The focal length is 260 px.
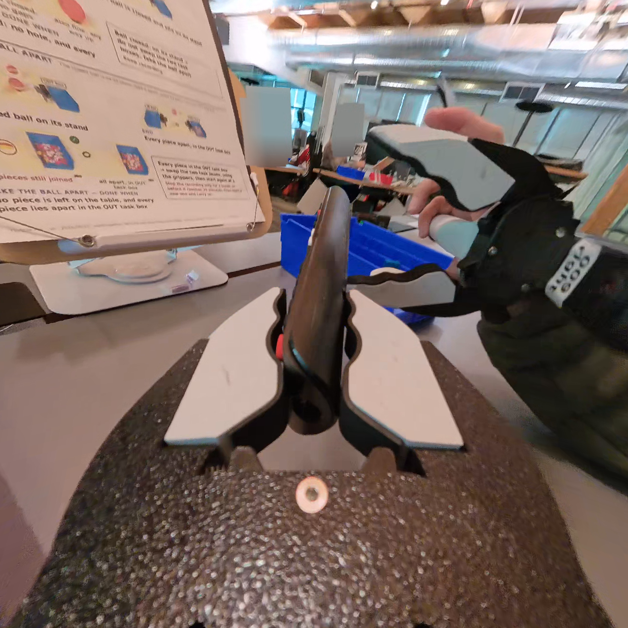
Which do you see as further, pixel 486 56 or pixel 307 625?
pixel 486 56

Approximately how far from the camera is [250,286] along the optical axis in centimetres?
44.9

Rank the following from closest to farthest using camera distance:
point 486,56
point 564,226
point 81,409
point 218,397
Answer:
point 218,397, point 564,226, point 81,409, point 486,56

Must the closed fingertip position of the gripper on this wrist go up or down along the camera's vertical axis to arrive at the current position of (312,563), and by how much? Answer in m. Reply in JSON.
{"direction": "down", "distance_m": 0.050}

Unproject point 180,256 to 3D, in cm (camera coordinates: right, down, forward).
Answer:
(-24.5, -10.5, 48.2)

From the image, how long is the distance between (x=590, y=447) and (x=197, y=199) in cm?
49.4

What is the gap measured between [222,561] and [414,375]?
6.2 centimetres

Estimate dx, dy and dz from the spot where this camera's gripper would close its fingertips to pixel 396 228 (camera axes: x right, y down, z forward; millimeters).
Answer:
(336, -336, 929)

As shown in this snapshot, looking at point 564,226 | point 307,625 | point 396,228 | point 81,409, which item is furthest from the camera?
point 396,228

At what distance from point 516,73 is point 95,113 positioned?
6.859 metres

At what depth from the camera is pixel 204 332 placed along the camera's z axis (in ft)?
1.064

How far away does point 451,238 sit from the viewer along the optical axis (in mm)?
213

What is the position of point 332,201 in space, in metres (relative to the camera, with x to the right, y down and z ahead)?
(0.012, -0.075, 0.174)

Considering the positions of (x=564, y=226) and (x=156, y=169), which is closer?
(x=564, y=226)

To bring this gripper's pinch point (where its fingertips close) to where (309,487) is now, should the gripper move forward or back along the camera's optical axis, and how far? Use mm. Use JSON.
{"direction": "back", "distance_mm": 92}

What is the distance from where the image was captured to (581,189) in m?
4.816

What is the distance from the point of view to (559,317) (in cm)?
22.2

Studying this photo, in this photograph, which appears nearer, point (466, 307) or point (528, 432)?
point (466, 307)

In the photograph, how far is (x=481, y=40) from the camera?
4113mm

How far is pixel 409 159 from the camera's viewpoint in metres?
0.158

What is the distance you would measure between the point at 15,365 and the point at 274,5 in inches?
227.06

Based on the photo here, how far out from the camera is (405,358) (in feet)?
0.278

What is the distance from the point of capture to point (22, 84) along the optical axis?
0.697 ft

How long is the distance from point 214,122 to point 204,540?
1.437ft

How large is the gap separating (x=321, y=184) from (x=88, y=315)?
138.36 inches

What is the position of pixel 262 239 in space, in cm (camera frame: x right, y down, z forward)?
(-13.1, -19.1, 67.4)

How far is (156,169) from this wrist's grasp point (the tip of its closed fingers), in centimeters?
27.1
